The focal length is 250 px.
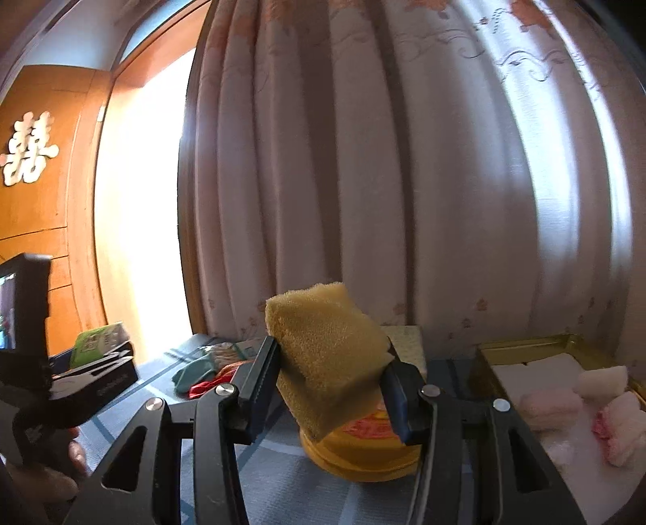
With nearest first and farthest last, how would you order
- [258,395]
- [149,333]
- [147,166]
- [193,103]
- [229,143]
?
[258,395] → [229,143] → [193,103] → [147,166] → [149,333]

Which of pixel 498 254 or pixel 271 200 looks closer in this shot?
pixel 498 254

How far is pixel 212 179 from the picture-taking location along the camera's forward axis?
348 millimetres

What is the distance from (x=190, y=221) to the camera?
0.47m

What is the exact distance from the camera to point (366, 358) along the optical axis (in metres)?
0.10

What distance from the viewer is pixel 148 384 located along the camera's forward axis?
26.6cm

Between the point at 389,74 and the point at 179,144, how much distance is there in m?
0.47

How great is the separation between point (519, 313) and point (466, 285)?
10.6 cm

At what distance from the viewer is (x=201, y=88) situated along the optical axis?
30.5 centimetres

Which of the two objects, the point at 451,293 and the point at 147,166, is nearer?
the point at 451,293

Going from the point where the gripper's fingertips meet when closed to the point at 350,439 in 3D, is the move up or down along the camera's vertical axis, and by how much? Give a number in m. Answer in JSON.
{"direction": "down", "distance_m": 0.078}

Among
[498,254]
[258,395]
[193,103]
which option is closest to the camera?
[258,395]

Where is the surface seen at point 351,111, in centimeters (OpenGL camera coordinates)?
(3.5, 23.0, -28.5)

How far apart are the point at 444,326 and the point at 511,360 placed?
0.401 ft

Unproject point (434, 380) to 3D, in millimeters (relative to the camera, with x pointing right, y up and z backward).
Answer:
(147, -138, -292)

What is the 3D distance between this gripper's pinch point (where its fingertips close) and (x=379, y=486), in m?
0.14

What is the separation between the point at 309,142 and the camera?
1.036 ft

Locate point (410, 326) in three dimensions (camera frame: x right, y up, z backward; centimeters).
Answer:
(12.4, -7.1, -34.5)

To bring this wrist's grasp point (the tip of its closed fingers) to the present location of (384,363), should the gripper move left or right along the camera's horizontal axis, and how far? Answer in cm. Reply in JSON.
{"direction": "right", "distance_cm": 2.4}

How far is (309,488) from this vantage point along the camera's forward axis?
5.81 inches

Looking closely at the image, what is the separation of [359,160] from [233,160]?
7.62 inches

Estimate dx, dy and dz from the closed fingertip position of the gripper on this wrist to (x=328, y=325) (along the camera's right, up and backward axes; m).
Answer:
(0.000, 0.016, 0.019)

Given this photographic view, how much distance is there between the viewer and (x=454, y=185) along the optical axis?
28.1cm

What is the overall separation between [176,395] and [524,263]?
51.4cm

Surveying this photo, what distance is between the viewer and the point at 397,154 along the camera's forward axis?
288mm

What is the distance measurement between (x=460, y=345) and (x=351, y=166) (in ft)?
1.02

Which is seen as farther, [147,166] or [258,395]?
[147,166]
